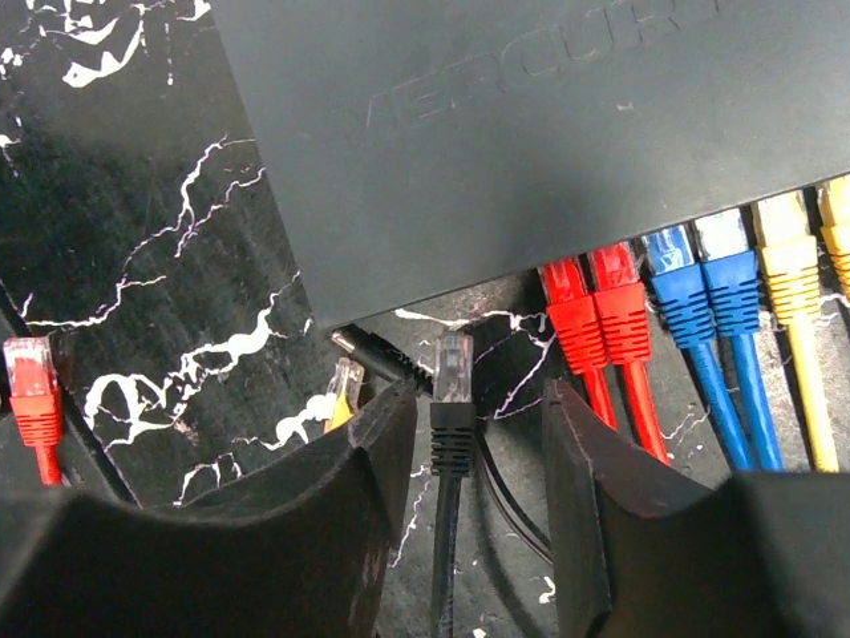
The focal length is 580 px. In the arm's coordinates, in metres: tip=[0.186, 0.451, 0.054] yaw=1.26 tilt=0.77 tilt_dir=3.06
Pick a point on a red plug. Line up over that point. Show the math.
Red plug: at (35, 388)
Where the gripper would land: (504, 366)
Offset right in the image ≈ -0.174 m
Offset up in the image ≈ -0.013 m
Image right, in the arm's axes = (cos(yaw), sin(yaw)) = (cos(1.26), sin(1.26)) = (0.306, 0.952)
Image up, in the arm's axes = (-sin(yaw), cos(yaw)) = (-0.952, 0.306)
Move = offset right × image right + offset up × image up = -0.174 × (0.306, 0.952) + (-0.013) × (-0.952, 0.306) = (-0.041, -0.170) m
Goal = tip + move = (0.186, 0.451) + (-0.041, -0.170) = (0.145, 0.281) m
Length of the move = √((-0.041)² + (-0.170)²) = 0.175 m
Already lined up (within 0.02 m)? 0.175 ≥ 0.02, so no
